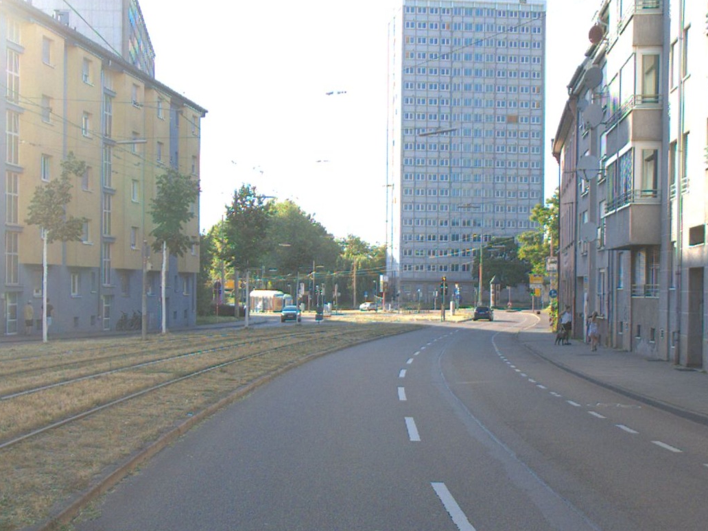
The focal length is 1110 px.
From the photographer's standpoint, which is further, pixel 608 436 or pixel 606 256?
pixel 606 256

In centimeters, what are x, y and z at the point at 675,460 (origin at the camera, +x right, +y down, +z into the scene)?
(334, 193, 1153)

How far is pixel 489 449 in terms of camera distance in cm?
1189

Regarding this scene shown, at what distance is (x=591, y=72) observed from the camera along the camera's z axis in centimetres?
4644

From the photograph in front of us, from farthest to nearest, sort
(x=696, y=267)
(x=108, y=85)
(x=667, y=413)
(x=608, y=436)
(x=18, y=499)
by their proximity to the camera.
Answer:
1. (x=108, y=85)
2. (x=696, y=267)
3. (x=667, y=413)
4. (x=608, y=436)
5. (x=18, y=499)

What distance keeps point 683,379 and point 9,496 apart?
60.9ft

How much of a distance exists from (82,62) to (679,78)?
3801 cm

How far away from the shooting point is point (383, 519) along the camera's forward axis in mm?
7809

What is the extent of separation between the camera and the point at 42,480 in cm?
846

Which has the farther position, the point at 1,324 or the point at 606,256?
the point at 1,324

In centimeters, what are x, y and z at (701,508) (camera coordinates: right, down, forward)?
(272, 182, 869)

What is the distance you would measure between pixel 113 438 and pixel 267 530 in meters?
4.07

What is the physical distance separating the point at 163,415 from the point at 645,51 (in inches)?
962

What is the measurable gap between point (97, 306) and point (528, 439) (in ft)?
175

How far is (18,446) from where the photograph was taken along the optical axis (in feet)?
33.3

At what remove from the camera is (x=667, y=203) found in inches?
1285

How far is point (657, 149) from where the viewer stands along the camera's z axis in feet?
110

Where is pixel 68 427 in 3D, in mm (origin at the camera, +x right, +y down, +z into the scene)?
(-3040, 1638, 11696)

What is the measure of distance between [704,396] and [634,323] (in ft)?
66.7

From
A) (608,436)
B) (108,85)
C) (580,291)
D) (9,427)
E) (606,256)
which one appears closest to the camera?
(9,427)

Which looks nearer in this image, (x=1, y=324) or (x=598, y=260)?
(x=598, y=260)

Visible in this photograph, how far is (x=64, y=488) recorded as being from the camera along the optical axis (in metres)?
8.10

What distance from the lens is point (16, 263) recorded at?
176 ft
